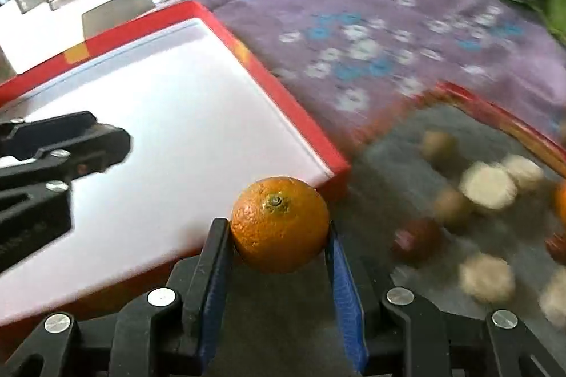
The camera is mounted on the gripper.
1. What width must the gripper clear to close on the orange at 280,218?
approximately 3.2 centimeters
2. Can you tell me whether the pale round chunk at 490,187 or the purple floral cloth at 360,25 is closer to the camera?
the pale round chunk
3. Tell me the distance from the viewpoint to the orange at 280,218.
approximately 10.7 centimeters
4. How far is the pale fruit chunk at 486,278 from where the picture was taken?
approximately 14.2 centimeters
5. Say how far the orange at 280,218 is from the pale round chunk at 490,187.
approximately 13.4 centimeters
